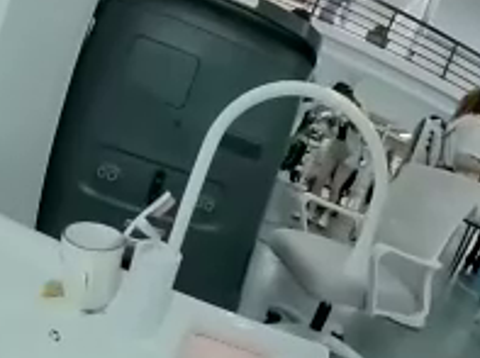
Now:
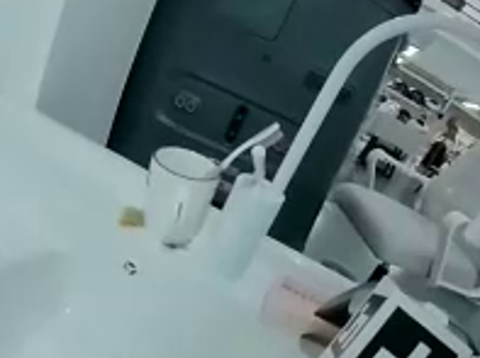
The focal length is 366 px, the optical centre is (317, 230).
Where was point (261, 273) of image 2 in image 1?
[174, 327]
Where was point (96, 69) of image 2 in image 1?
[18, 151]
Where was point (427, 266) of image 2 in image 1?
[361, 298]
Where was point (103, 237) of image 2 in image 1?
[29, 309]
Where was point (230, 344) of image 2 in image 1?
out of view
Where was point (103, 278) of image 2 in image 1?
[33, 346]
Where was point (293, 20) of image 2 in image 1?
[199, 86]
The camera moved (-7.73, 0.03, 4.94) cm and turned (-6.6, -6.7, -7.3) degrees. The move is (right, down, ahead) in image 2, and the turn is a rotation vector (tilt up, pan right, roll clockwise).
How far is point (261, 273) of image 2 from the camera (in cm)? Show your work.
Match in image 1: (174, 327)
Lens distortion: too large to triangulate
Estimated depth ≈ 44.1 cm
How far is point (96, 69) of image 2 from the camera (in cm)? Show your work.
Match in image 1: (18, 151)
Lens distortion: too large to triangulate
Estimated depth ≈ 55.5 cm
